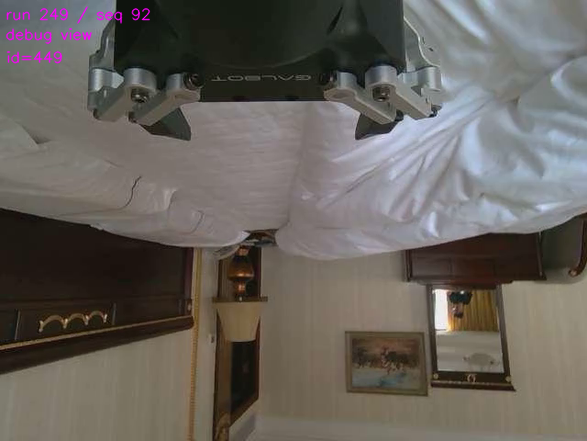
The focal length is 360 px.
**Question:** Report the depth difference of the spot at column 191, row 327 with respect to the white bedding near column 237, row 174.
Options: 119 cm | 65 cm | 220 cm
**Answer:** 119 cm

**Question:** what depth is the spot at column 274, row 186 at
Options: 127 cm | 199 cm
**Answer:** 127 cm

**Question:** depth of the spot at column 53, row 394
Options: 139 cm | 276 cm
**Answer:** 139 cm

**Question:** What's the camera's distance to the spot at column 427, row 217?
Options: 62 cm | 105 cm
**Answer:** 62 cm

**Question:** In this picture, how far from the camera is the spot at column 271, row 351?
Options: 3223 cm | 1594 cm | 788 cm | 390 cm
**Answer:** 390 cm

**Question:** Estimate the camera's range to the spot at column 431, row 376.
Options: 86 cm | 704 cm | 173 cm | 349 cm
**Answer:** 349 cm

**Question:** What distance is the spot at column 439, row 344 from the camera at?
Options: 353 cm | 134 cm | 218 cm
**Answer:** 353 cm

